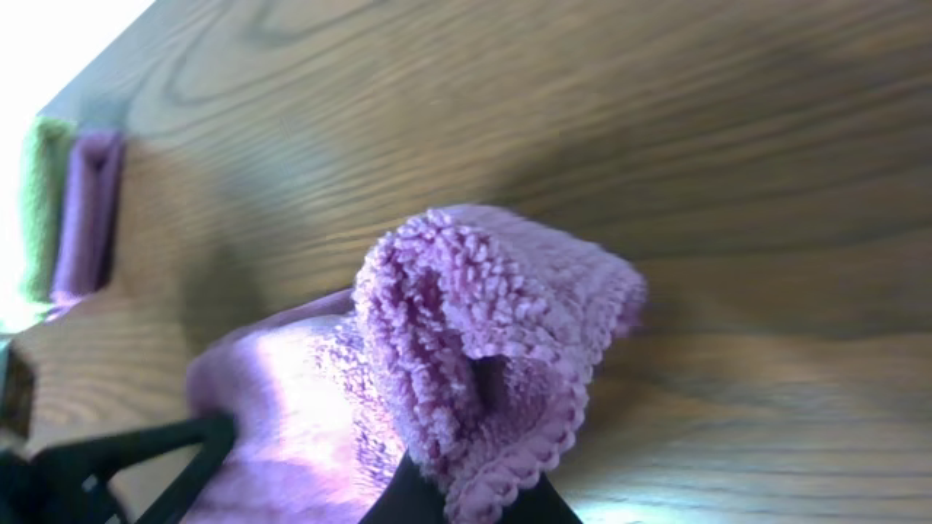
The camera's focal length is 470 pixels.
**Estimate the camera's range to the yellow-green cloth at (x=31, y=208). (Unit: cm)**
~36.0 centimetres

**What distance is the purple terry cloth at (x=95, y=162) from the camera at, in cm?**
~39.1 centimetres

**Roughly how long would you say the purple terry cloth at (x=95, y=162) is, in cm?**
~14.7 centimetres

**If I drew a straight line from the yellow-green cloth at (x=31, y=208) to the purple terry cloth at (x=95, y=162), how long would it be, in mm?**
~58 millimetres

